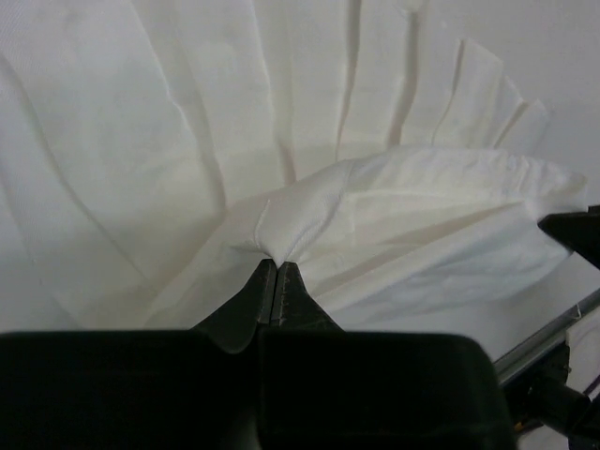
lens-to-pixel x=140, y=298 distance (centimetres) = 23.4
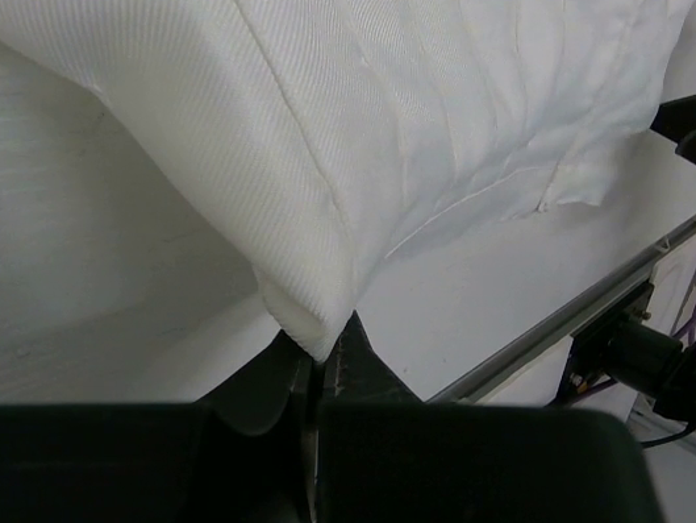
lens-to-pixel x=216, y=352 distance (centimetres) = 18.5
